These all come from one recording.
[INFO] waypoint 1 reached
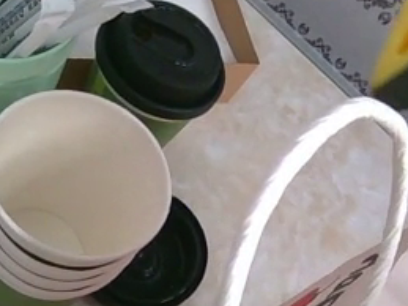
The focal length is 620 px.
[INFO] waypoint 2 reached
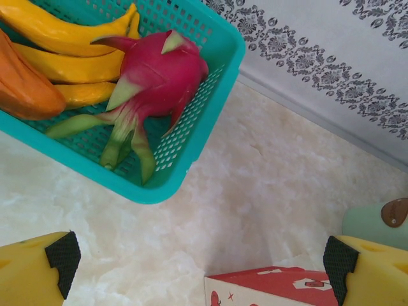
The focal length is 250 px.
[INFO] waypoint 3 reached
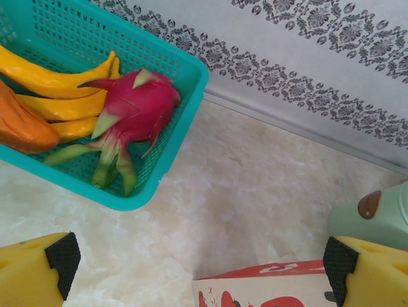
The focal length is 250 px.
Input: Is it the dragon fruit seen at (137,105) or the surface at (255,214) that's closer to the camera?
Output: The dragon fruit seen at (137,105)
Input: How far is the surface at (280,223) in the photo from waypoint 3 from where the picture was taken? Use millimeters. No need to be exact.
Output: 429mm
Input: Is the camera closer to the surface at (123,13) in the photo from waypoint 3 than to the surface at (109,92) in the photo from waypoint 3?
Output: No
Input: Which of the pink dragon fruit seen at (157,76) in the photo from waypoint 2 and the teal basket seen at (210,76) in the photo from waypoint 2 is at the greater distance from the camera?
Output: The teal basket
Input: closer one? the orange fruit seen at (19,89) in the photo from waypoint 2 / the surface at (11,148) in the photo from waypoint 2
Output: The orange fruit seen at (19,89) in the photo from waypoint 2
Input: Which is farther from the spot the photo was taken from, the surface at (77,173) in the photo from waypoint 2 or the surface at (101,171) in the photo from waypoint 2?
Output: The surface at (77,173) in the photo from waypoint 2
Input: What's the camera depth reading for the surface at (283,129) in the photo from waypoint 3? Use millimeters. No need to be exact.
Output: 534mm
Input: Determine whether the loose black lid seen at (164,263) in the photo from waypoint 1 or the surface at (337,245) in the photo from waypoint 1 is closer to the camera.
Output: The loose black lid seen at (164,263) in the photo from waypoint 1
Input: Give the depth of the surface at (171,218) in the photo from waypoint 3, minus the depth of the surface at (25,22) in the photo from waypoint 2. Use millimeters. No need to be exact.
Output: 112mm
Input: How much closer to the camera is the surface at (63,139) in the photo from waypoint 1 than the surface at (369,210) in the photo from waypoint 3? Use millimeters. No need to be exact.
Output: 65mm
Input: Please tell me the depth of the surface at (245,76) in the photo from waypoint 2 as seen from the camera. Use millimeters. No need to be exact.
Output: 471mm
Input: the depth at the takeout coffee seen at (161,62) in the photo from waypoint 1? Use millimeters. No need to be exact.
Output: 390mm
